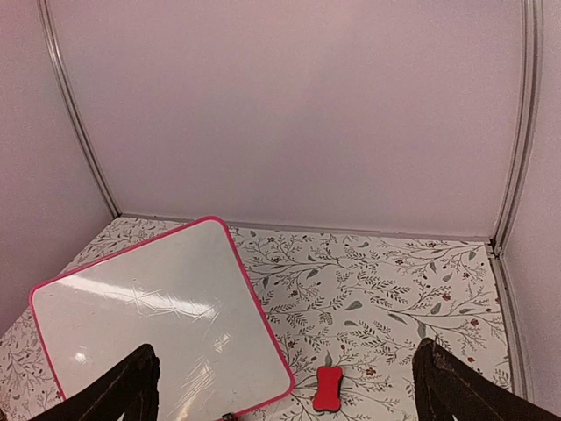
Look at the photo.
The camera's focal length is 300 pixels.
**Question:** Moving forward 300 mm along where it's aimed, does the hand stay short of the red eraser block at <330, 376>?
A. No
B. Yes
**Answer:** A. No

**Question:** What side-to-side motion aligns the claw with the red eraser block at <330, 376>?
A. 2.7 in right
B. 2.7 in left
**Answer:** A. 2.7 in right

